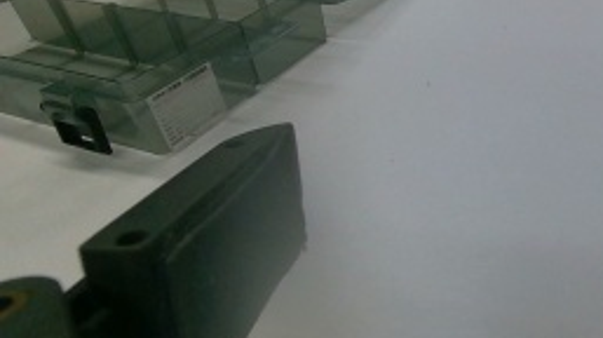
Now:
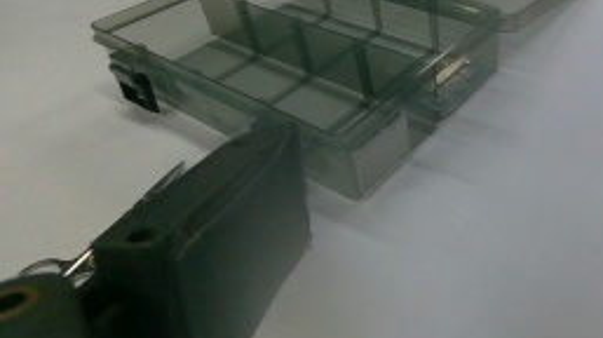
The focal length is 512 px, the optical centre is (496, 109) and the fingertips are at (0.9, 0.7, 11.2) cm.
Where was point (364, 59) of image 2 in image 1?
[181, 34]
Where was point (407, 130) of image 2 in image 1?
[217, 87]
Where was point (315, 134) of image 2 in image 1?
[102, 85]
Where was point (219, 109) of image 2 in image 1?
[13, 88]
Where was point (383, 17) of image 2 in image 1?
[218, 11]
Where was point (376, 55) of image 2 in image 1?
[190, 24]
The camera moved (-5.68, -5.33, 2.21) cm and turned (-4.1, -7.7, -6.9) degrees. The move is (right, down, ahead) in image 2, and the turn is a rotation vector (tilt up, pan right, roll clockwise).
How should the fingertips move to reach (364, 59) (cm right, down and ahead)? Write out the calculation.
In image 1: (181, 34)
Lens distortion: small
With the camera's turn undone = (181, 34) rotated by (4.1, 7.7, 6.9) degrees = (278, -29)
Shift in y = -29 − 59 = -88 px
Pixels from centre = -29 − 109 = -138 px
Depth = (focal length × move down − pixels from centre × move ahead) ÷ shift = (512 × (-5.33) − (-138) × 2.21) ÷ (-88) = (-2728.96 − (-304.98)) ÷ (-88) = -2423.98 ÷ (-88) = 27.5 cm
Right of the camera = (x − centre x) × depth ÷ focal length = (364 − 496) × 27.5 ÷ 512 = -7.1 cm
Down from the camera = (y − centre y) × depth ÷ focal length = (59 − 109) × 27.5 ÷ 512 = -2.7 cm
From the fingertips = (right, down, depth) − fingertips = (-7.1, -2.7, 27.5) − (0.9, 0.7, 11.2) = (-8.0, -3.4, 16.3) cm
Between the fingers? no
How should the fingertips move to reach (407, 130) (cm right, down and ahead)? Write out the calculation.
In image 1: (217, 87)
Lens distortion: small
With the camera's turn undone = (217, 87) rotated by (4.1, 7.7, 6.9) degrees = (305, 25)
Shift in y = 25 − 130 = -105 px
Pixels from centre = 25 − 109 = -84 px
Depth = (focal length × move down − pixels from centre × move ahead) ÷ shift = (512 × (-5.33) − (-84) × 2.21) ÷ (-105) = (-2728.96 − (-185.64)) ÷ (-105) = -2543.32 ÷ (-105) = 24.2 cm
Right of the camera = (x − centre x) × depth ÷ focal length = (407 − 496) × 24.2 ÷ 512 = -4.2 cm
Down from the camera = (y − centre y) × depth ÷ focal length = (130 − 109) × 24.2 ÷ 512 = 1.0 cm
From the fingertips = (right, down, depth) − fingertips = (-4.2, 1.0, 24.2) − (0.9, 0.7, 11.2) = (-5.1, 0.3, 13.0) cm
Between the fingers? no
